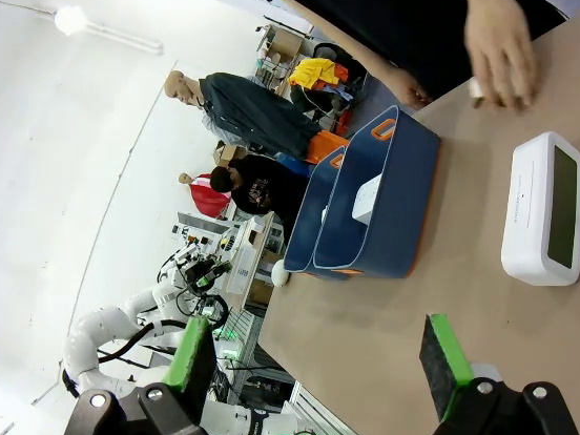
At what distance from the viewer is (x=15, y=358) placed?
355.3 centimetres

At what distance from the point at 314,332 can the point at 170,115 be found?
4.557 metres

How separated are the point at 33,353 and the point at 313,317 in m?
4.469

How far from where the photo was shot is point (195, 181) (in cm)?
478.1

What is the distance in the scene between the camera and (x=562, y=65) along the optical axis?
359 millimetres

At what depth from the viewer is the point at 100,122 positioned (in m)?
4.314

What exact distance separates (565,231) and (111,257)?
4722 millimetres

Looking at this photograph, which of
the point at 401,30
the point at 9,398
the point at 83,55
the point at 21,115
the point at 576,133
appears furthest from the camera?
the point at 83,55

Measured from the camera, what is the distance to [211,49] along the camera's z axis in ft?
15.210

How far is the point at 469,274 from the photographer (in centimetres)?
42.8

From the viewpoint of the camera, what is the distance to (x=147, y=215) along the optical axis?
179.84 inches

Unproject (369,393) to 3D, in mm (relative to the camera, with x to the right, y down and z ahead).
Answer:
(119, 269, 531)

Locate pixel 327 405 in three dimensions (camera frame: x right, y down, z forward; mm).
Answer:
(65, 341, 636)

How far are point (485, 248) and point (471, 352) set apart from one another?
0.412ft

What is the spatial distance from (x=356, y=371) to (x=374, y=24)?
0.637 m

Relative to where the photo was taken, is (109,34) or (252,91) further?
(109,34)

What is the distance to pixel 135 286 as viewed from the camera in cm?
441.2

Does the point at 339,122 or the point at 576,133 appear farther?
the point at 339,122

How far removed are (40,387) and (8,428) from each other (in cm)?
98.4

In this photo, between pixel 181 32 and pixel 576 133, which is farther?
pixel 181 32

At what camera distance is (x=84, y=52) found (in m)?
4.245

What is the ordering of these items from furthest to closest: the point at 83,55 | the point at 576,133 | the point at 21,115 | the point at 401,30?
the point at 83,55 > the point at 21,115 > the point at 401,30 > the point at 576,133

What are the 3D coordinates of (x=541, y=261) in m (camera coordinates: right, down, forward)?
(0.201, 0.035, 0.258)
